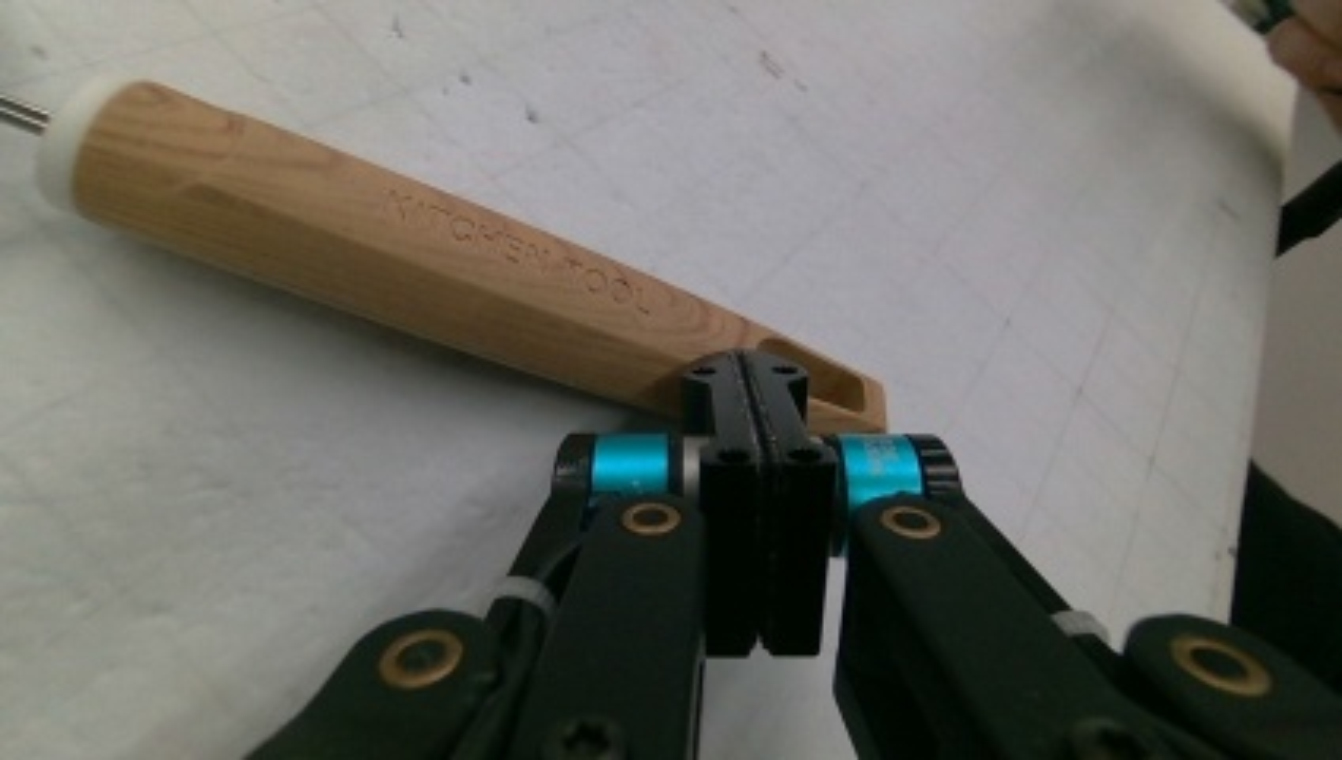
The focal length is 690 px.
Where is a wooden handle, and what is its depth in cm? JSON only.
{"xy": [286, 213], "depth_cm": 8.8}
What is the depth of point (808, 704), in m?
0.10
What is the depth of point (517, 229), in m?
0.10
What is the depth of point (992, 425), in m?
0.15
